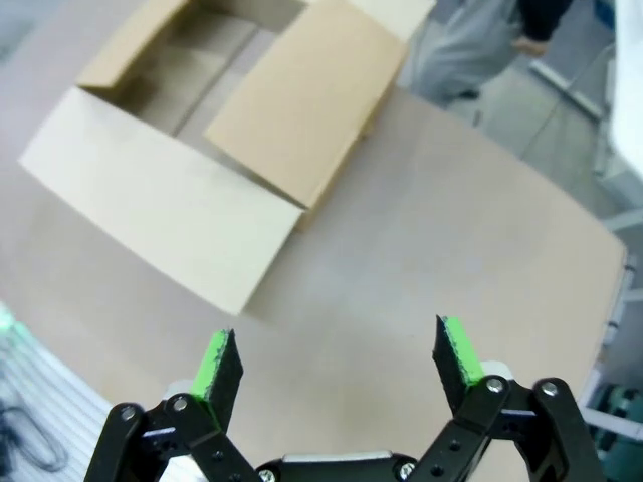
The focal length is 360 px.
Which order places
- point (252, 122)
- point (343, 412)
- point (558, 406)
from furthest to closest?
point (343, 412)
point (252, 122)
point (558, 406)

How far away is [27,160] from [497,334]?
64.2 centimetres

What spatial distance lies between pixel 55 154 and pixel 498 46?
3.128ft

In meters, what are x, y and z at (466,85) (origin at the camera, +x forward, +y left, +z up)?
(0.988, -0.444, 0.498)

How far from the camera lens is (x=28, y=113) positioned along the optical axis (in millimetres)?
462

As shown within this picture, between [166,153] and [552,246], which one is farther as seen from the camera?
[552,246]

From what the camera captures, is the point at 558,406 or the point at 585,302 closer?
the point at 558,406

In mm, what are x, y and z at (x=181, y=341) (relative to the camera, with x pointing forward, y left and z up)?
(429, 177, -118)

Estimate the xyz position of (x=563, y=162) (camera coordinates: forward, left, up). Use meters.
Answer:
(1.408, -1.118, 0.398)

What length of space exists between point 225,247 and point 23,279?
15.09 inches

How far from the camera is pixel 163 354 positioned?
1.396 feet

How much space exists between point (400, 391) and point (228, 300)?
0.247 metres

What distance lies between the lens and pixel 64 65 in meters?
0.476

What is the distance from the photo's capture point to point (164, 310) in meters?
0.433

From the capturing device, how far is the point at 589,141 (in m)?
1.437

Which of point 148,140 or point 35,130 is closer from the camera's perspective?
point 148,140

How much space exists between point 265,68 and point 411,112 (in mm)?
237

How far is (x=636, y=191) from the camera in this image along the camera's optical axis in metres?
1.283

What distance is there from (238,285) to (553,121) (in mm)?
1746

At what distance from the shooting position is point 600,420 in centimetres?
100.8

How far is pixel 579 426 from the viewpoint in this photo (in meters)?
0.069

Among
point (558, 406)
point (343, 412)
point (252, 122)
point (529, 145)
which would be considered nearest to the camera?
point (558, 406)

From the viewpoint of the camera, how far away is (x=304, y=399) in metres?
0.423
